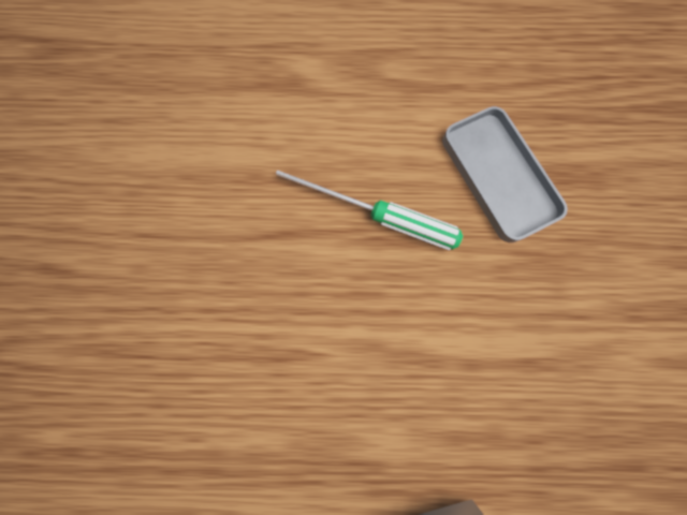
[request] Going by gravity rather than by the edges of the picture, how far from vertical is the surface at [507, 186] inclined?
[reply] ~90°
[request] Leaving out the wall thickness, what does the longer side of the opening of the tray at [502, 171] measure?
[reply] ~3.9 inches
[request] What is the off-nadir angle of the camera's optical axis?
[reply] ~12°
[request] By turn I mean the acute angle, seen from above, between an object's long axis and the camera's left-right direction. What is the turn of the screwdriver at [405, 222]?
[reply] ~22°
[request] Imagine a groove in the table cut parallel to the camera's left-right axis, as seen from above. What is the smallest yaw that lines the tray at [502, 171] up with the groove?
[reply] ~64°
